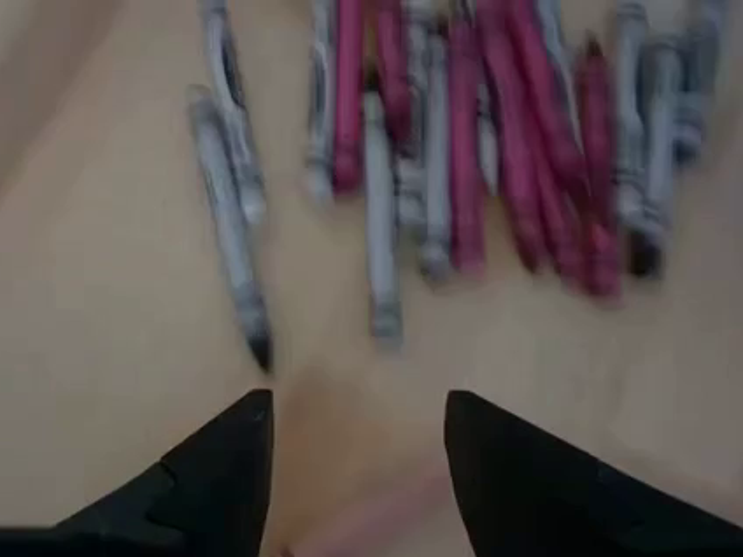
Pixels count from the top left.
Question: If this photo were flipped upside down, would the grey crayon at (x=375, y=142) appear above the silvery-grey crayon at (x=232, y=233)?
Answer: no

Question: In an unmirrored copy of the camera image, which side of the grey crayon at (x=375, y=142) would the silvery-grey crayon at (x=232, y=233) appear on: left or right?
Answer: left

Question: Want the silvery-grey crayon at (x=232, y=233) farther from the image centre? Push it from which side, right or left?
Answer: right

